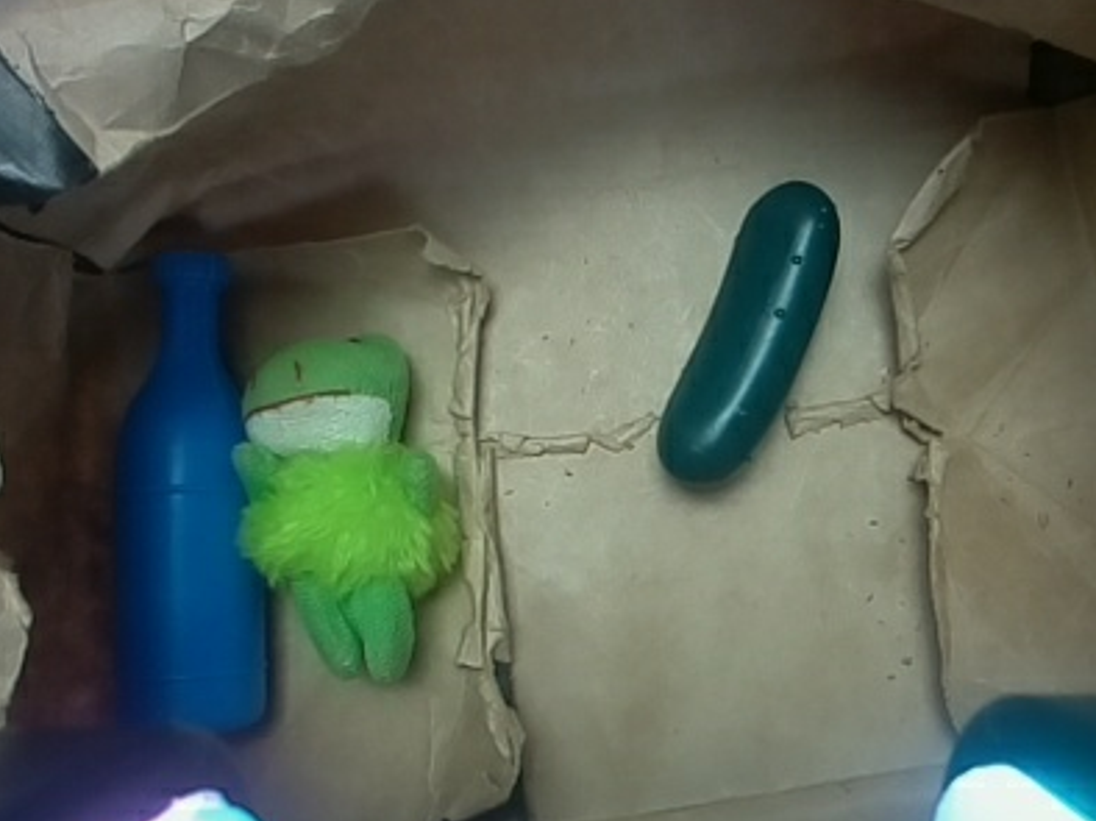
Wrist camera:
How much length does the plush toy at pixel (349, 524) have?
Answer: Roughly 7.2 centimetres.
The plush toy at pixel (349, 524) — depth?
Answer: Roughly 19.0 centimetres.
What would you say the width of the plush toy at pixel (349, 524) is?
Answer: Roughly 4.5 centimetres.
